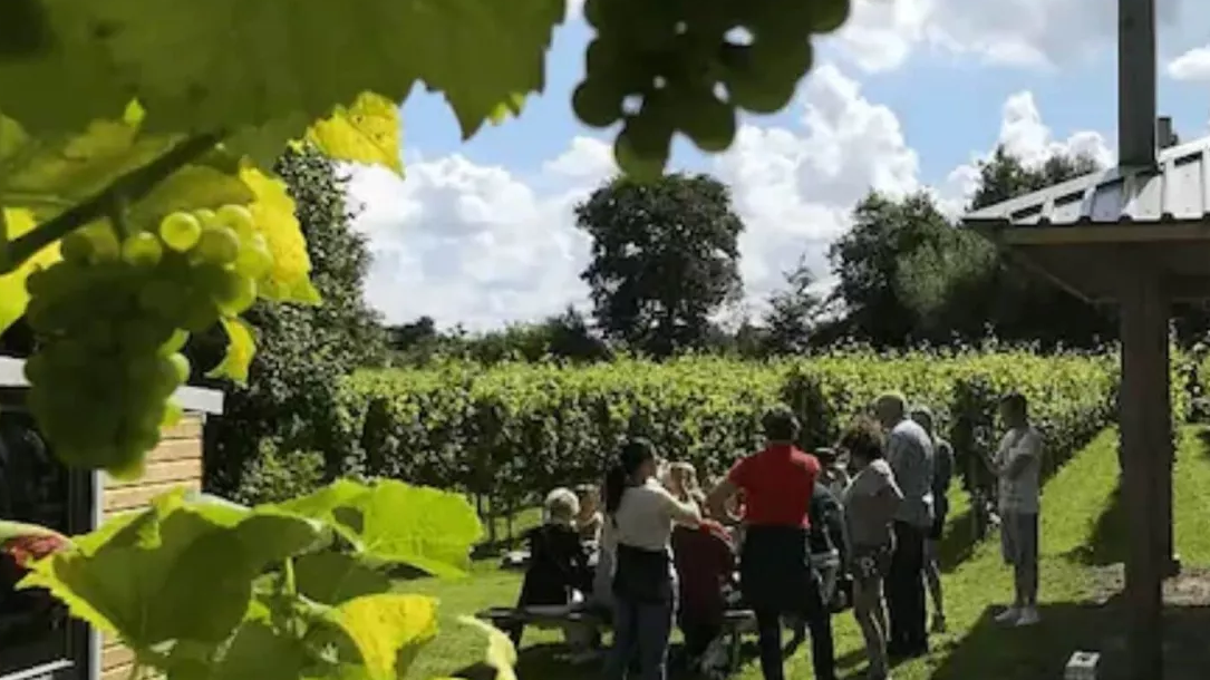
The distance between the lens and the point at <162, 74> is 1.20 m.
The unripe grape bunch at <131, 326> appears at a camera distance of 1.22 m.
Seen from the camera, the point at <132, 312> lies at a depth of 1.22 m.
